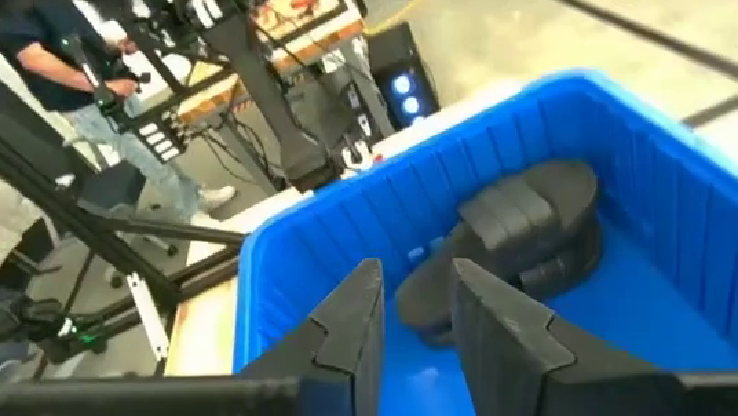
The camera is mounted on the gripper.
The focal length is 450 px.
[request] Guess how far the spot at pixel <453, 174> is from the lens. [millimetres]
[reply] Depth: 535 millimetres.
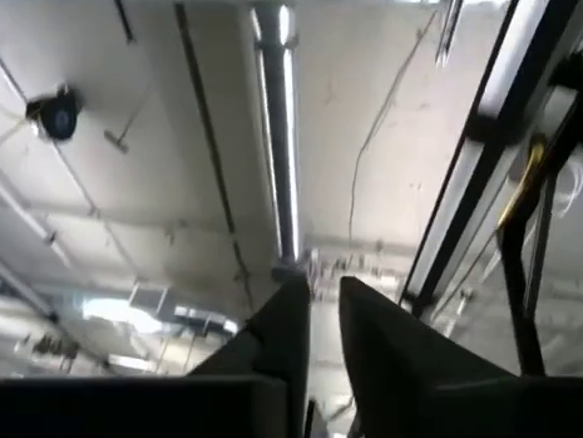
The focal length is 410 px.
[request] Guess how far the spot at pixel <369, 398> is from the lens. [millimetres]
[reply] Depth: 81 millimetres.
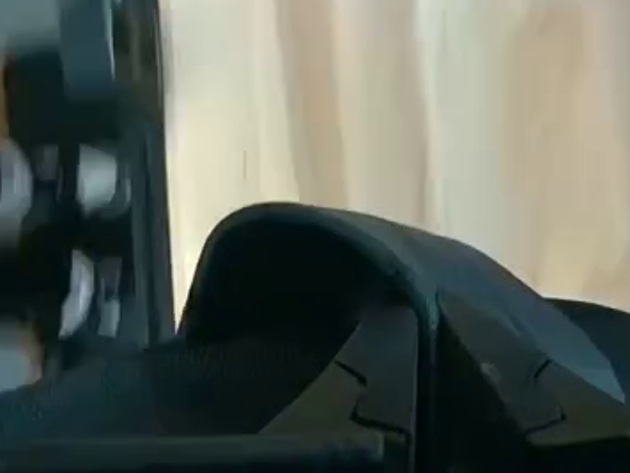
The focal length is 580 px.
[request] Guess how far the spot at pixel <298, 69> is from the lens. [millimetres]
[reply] Depth: 300 millimetres.
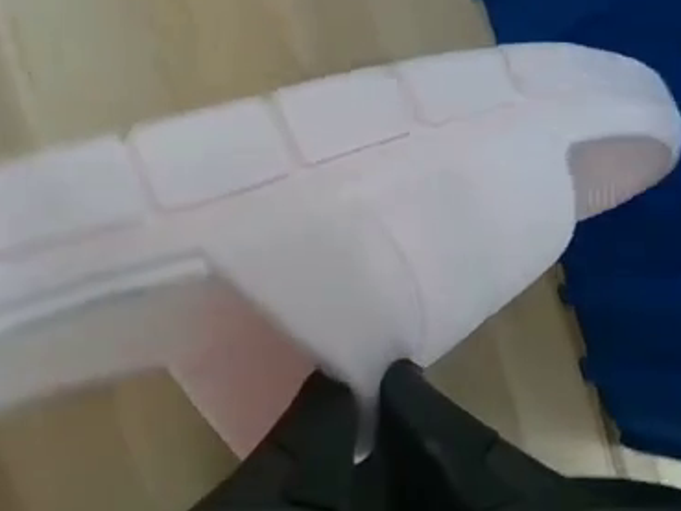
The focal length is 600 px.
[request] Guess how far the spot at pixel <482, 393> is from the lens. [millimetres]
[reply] Depth: 222 millimetres.
